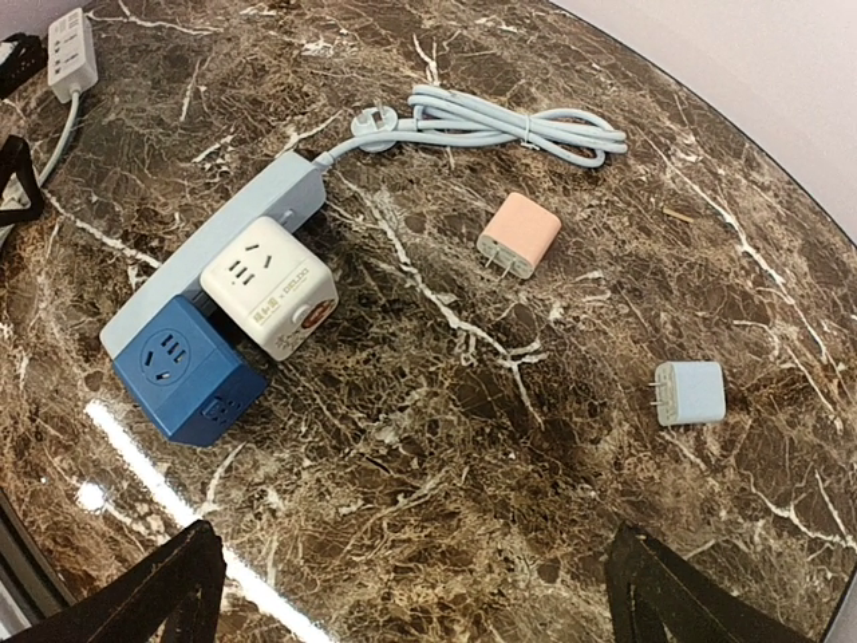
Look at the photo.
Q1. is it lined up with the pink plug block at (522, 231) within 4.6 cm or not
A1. Nope.

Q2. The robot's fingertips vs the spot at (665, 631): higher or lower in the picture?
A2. Higher.

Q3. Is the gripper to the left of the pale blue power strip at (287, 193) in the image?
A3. Nope.

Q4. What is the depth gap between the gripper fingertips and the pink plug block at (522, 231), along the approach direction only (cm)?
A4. 22.5 cm.

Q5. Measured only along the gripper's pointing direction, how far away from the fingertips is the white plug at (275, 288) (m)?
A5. 0.161 m.

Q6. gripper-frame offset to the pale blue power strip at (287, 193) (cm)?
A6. Left: 8.0 cm, up: 4.3 cm, forward: 21.4 cm.

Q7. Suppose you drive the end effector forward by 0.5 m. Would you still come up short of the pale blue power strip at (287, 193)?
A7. Nope.

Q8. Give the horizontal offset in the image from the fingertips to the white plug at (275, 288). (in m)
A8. Left: 0.076 m.

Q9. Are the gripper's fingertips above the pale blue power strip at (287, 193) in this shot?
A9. Nope.

